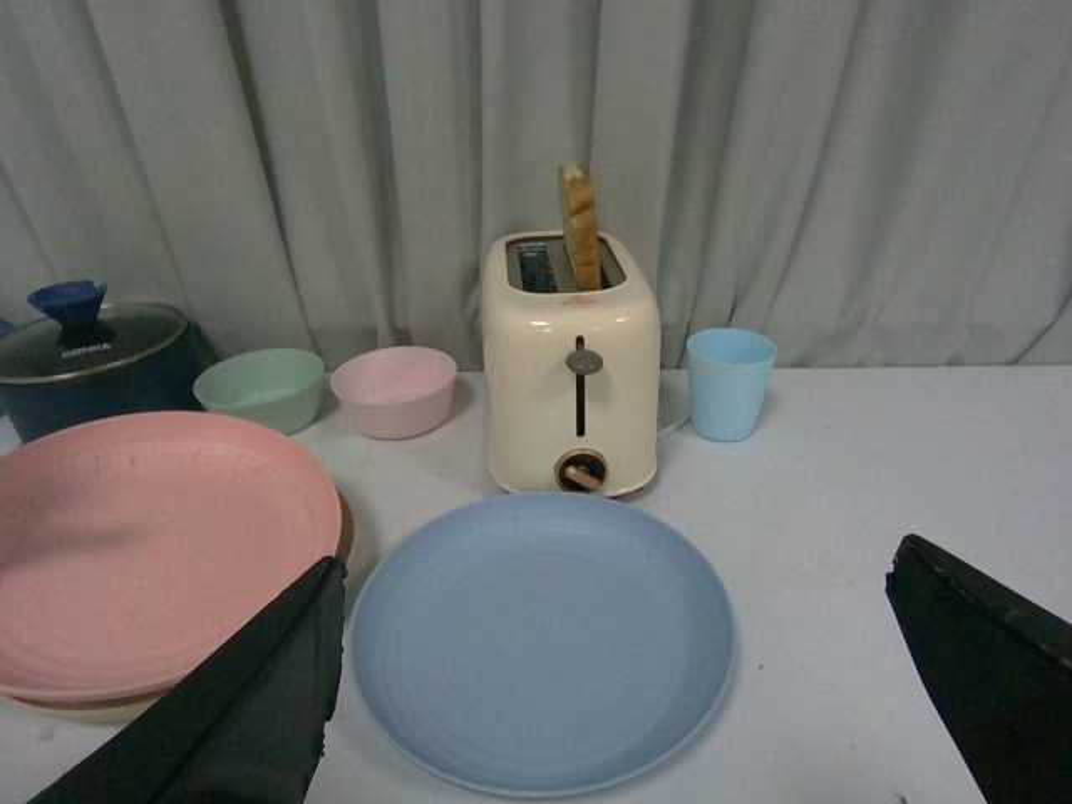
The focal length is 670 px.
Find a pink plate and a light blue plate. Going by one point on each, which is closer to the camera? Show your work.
Pink plate: pixel (154, 528), depth: about 49.9 cm
Light blue plate: pixel (541, 640), depth: about 40.5 cm
Comparison: 40.5 < 49.9
Closer: light blue plate
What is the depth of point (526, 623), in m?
0.42
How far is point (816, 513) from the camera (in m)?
0.51
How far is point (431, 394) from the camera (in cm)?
60.0
